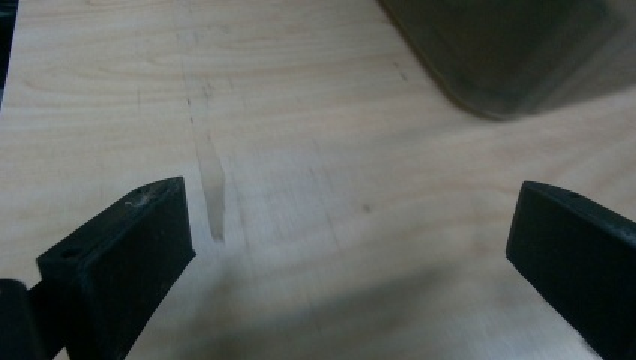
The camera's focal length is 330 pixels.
**So how far away from us is the surface at (x=456, y=212) in this picture?**
Seen from the camera, the surface at (x=456, y=212) lies at a depth of 12.3 centimetres.

**So how far away from us is the surface at (x=561, y=209) in this picture?**
Seen from the camera, the surface at (x=561, y=209) lies at a depth of 7.1 centimetres.

**So how far away from us is the surface at (x=120, y=177) in this picture?**
Seen from the camera, the surface at (x=120, y=177) lies at a depth of 12.5 centimetres.

**So how far away from us is the surface at (x=15, y=246) in this picture?**
Seen from the camera, the surface at (x=15, y=246) lies at a depth of 11.2 centimetres.

**So how far away from us is the surface at (x=438, y=59) in this picture?**
Seen from the camera, the surface at (x=438, y=59) lies at a depth of 15.9 centimetres.

